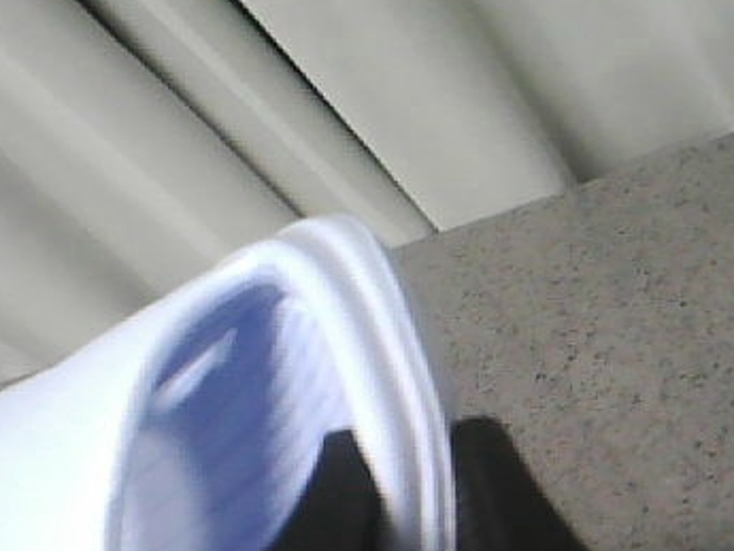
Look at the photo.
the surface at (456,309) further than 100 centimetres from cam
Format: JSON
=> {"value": false}
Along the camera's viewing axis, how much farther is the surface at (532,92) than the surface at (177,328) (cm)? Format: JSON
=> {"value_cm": 46.2}
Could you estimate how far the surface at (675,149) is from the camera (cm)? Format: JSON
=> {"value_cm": 61.0}
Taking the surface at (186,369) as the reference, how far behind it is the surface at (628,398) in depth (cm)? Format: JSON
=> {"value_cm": 33.6}
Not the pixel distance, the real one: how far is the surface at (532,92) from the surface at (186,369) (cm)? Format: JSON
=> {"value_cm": 48.7}
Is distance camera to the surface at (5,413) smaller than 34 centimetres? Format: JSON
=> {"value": true}
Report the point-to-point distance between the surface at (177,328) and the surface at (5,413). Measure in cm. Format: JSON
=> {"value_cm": 2.8}
